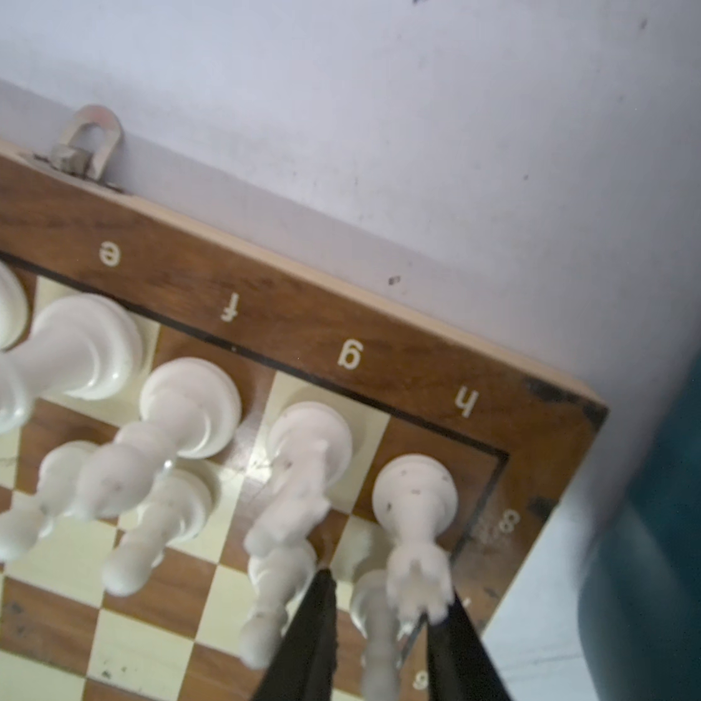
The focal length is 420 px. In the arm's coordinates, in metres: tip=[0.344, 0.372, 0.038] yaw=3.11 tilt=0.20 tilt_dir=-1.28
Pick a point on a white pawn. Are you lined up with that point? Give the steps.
White pawn: at (375, 654)
Going straight down, the gripper lands at: (371, 593)
Error right in the picture ≈ 0.002 m
Error up in the picture ≈ 0.001 m
Picture right, in the arm's axes = (cos(yaw), sin(yaw)) = (cos(3.11), sin(3.11)) = (-1.000, 0.032)
Picture up, in the arm's axes = (-sin(yaw), cos(yaw)) = (-0.032, -1.000)
Move = error right * picture right + error up * picture up = 0.002 * (-1.000, 0.032) + 0.001 * (-0.032, -1.000) = (-0.002, -0.001) m
Target = tip + move = (0.344, 0.372) + (-0.002, -0.001) = (0.342, 0.371) m
Distance to move = sqrt((-0.002)^2 + (-0.001)^2) = 0.002 m
Lined up (within 0.02 m)? 0.002 < 0.02, so yes
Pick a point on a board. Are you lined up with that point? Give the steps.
Board: at (181, 304)
Going straight down, the gripper lands at: (371, 593)
Error right in the picture ≈ -0.039 m
Error up in the picture ≈ 0.060 m
Picture right, in the arm's axes = (cos(yaw), sin(yaw)) = (cos(3.11), sin(3.11)) = (-1.000, 0.032)
Picture up, in the arm's axes = (-sin(yaw), cos(yaw)) = (-0.032, -1.000)
Move = error right * picture right + error up * picture up = -0.039 * (-1.000, 0.032) + 0.060 * (-0.032, -1.000) = (0.037, -0.061) m
Target = tip + move = (0.344, 0.372) + (0.037, -0.061) = (0.381, 0.311) m
Distance to move = sqrt(0.037^2 + (-0.061)^2) = 0.071 m
Lined up (within 0.02 m)? 0.071 >= 0.02, so no
